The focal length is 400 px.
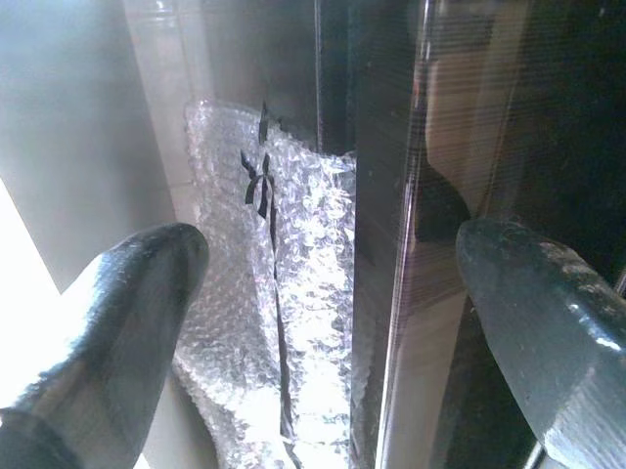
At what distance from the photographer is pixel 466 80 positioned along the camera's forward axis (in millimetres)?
85

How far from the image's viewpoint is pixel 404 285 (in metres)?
0.098

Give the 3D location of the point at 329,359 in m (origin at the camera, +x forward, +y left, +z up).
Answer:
(0.146, -0.006, -0.048)

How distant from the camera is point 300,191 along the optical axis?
4.79 inches

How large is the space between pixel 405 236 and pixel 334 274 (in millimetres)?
40

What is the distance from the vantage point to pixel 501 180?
10.0 centimetres

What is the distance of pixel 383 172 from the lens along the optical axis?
0.300ft

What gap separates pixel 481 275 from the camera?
0.081 meters

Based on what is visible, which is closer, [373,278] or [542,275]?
[542,275]

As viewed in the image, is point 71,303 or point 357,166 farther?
point 357,166

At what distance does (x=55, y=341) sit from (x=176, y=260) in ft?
0.096

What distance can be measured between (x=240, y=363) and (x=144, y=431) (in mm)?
166

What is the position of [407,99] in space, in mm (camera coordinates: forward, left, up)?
(83, -20, 27)

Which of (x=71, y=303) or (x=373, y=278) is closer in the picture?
(x=71, y=303)

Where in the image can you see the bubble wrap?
(284, 293)

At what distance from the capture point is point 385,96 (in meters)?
0.085

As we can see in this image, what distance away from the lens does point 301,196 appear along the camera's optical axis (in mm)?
122
